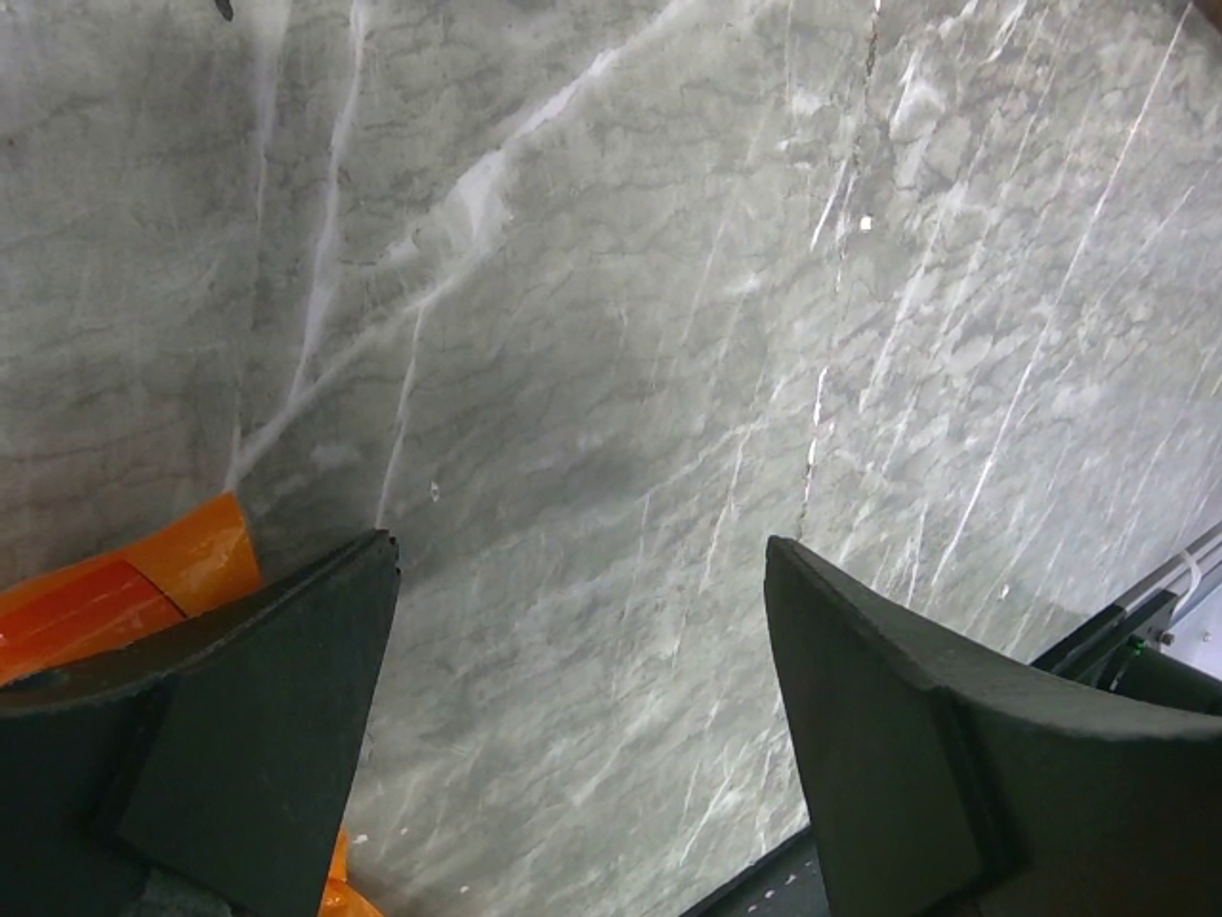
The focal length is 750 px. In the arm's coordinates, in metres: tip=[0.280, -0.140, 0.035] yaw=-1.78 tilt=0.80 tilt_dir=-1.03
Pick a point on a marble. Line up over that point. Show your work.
Marble: pixel (583, 295)
Spot straight below the gripper: (509, 504)
Gap right in the image ≈ 0.020 m
Gap up in the image ≈ 0.045 m
Image right, in the arm's axes = (cos(yaw), sin(yaw)) = (cos(-1.78), sin(-1.78)) = (-0.208, -0.978)
Image up, in the arm's axes = (-sin(yaw), cos(yaw)) = (0.978, -0.208)
Move = gap right × image right + gap up × image up = 0.020 × (-0.208, -0.978) + 0.045 × (0.978, -0.208) = (0.040, -0.029) m
Goal = tip + move = (0.280, -0.140) + (0.040, -0.029) = (0.320, -0.169) m
Distance to move = √(0.040² + (-0.029)²) = 0.049 m
Lined up before the move (within 0.02 m)? 0.049 ≥ 0.02, so no
